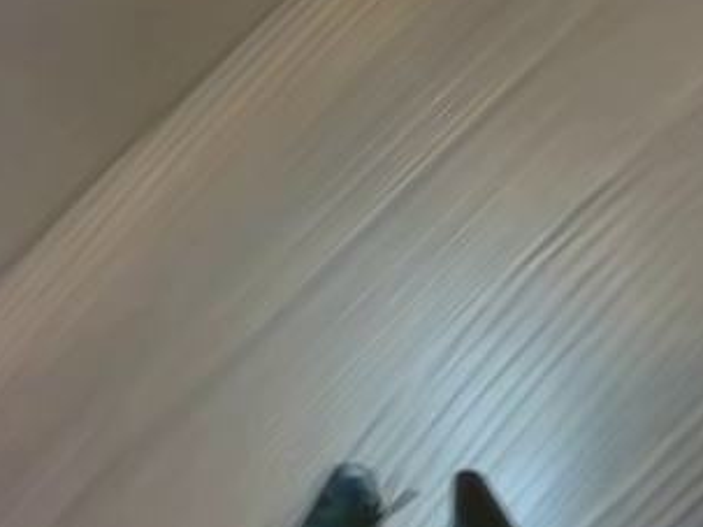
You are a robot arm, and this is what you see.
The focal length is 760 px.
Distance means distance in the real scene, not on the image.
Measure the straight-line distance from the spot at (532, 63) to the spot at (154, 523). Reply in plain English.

Straight-line distance, the spot at (532, 63) to the spot at (154, 523): 14.3 inches.

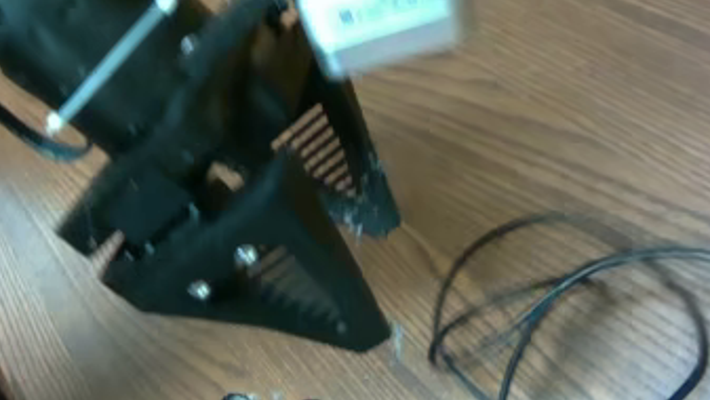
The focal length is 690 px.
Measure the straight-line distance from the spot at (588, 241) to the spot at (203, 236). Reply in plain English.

Straight-line distance, the spot at (588, 241) to the spot at (203, 236): 12.4 inches.

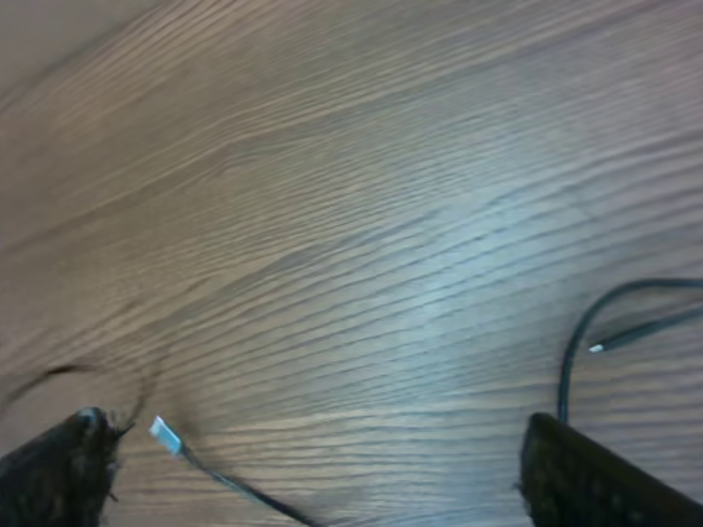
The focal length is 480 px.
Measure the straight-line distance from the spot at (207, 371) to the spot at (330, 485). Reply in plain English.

Straight-line distance, the spot at (207, 371) to the spot at (330, 485): 5.1 inches.

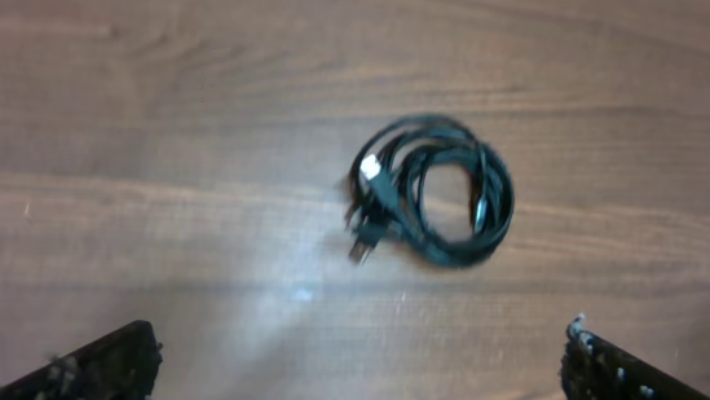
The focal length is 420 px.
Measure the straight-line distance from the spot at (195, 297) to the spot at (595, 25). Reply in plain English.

Straight-line distance, the spot at (195, 297) to the spot at (595, 25): 19.6 inches.

